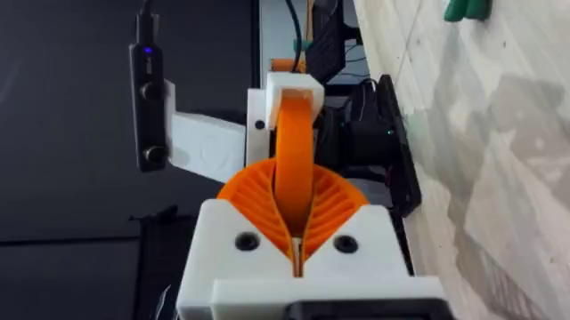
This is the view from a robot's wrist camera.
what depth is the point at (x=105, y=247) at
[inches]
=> The point at (x=105, y=247) is at a depth of 85.8 in.
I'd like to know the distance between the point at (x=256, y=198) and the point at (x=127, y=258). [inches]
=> The direct distance between the point at (x=256, y=198) and the point at (x=127, y=258) works out to 93.8 in.
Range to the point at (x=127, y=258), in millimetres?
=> The point at (x=127, y=258) is at a depth of 2163 mm.
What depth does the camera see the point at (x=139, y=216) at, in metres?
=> The camera is separated from the point at (x=139, y=216) by 2.252 m.
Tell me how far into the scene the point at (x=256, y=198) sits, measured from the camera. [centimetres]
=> The z-distance from the camera to the point at (x=256, y=198) is 13.6 cm.
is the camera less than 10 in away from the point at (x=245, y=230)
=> Yes
